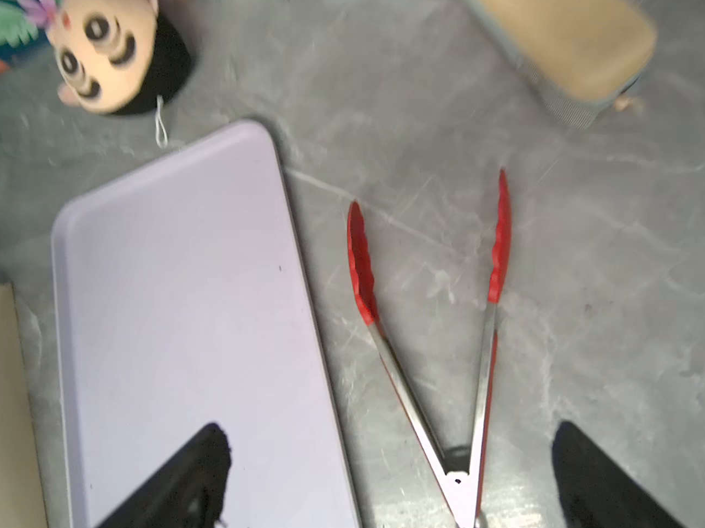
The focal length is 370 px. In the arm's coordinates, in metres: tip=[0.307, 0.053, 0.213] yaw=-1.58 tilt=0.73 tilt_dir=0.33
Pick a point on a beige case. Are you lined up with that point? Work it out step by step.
Beige case: pixel (571, 32)
Spot straight below the gripper: (456, 358)
Error right in the picture ≈ 0.092 m
Error up in the picture ≈ 0.207 m
Picture right, in the arm's axes = (cos(yaw), sin(yaw)) = (cos(-1.58), sin(-1.58)) = (-0.009, -1.000)
Picture up, in the arm's axes = (-sin(yaw), cos(yaw)) = (1.000, -0.009)
Move = error right × picture right + error up × picture up = 0.092 × (-0.009, -1.000) + 0.207 × (1.000, -0.009) = (0.206, -0.094) m
New position = tip + move = (0.307, 0.053) + (0.206, -0.094) = (0.513, -0.041) m
Distance to move = √(0.206² + (-0.094)²) = 0.226 m
Lined up (within 0.02 m)? 0.226 ≥ 0.02, so no
